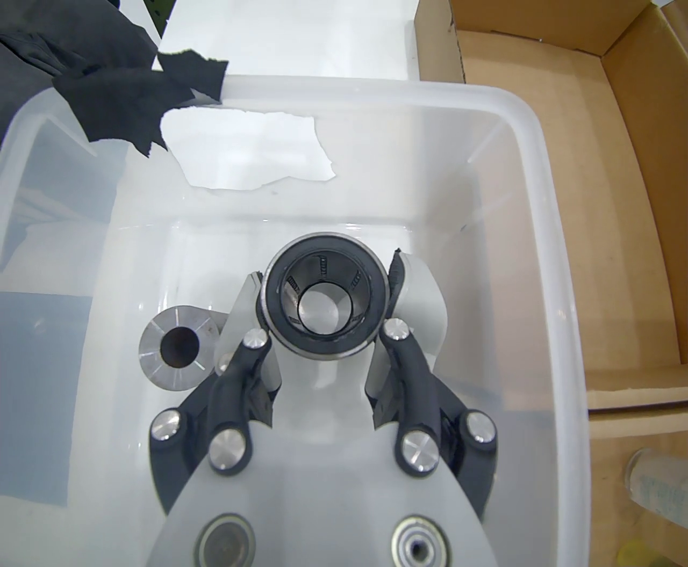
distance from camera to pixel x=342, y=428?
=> 155mm.
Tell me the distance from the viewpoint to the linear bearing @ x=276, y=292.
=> 106mm.
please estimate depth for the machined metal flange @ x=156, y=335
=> 116mm.
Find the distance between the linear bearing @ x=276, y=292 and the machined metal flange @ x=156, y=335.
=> 62mm.
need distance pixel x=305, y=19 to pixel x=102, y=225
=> 254mm.
